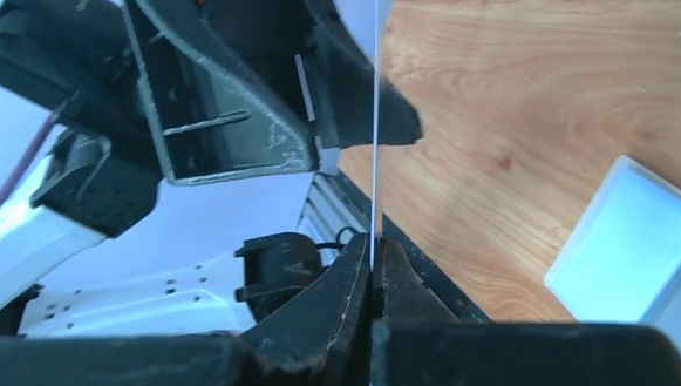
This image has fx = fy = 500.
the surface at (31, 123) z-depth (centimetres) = 65.7
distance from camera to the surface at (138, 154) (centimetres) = 32.5
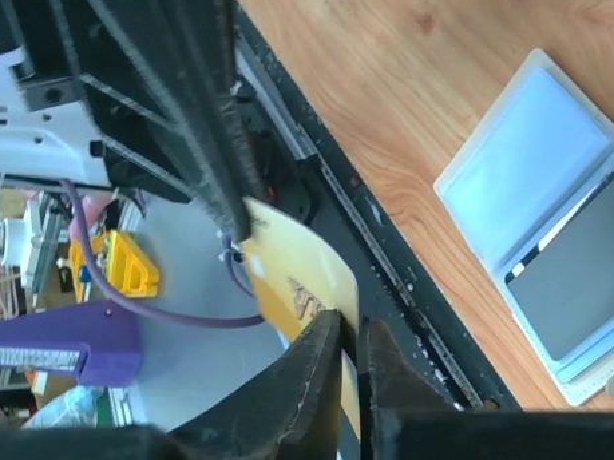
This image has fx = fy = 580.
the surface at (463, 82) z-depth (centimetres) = 35.0
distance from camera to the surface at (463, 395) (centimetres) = 33.0
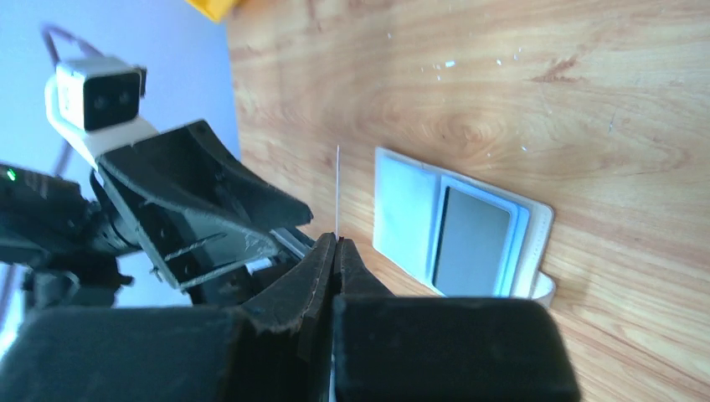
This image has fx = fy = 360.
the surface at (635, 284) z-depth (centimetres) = 17.5
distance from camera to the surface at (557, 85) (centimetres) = 18.9
